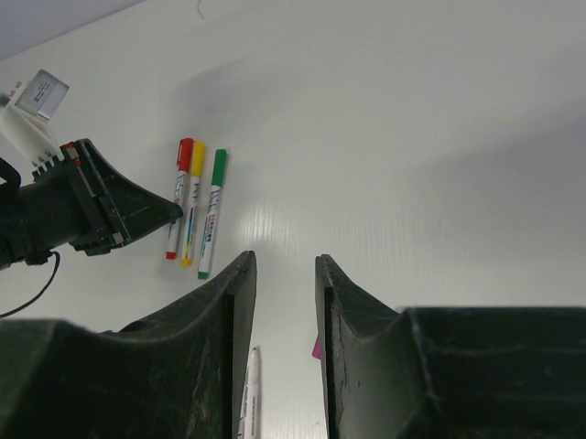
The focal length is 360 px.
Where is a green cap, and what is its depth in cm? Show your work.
Position in the image: (221, 159)
Edge pixels: (217, 185), (222, 149)
Apparent span = sqrt((222 - 217)**2 + (185 - 149)**2) = 36 px
Real span ~ 4.0 cm
Depth = focal length * real span / apparent span = 360 * 4.0 / 36 = 40.0 cm
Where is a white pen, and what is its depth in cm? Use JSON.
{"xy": [253, 395], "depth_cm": 31.5}
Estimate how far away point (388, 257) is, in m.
0.303
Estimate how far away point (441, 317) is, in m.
0.037
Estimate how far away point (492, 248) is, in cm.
27.3
